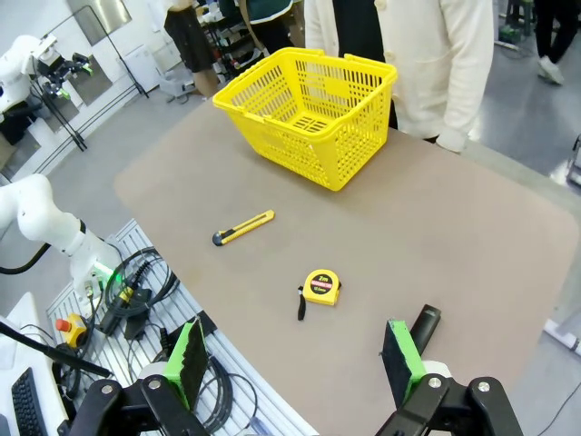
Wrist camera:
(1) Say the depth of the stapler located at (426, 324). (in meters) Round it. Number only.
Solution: 0.44
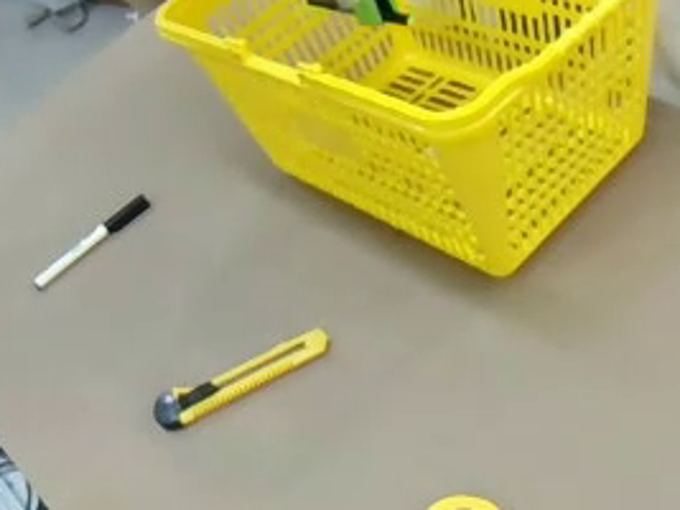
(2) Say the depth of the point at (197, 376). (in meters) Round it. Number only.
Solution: 0.72
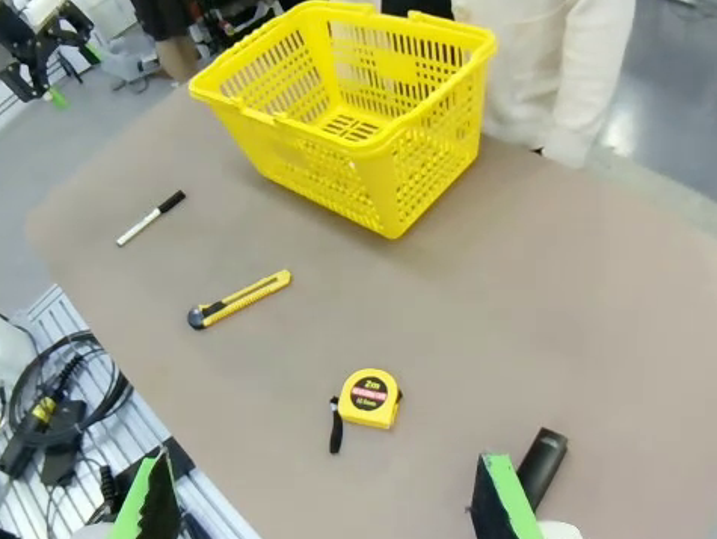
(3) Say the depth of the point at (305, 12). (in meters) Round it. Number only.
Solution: 0.78
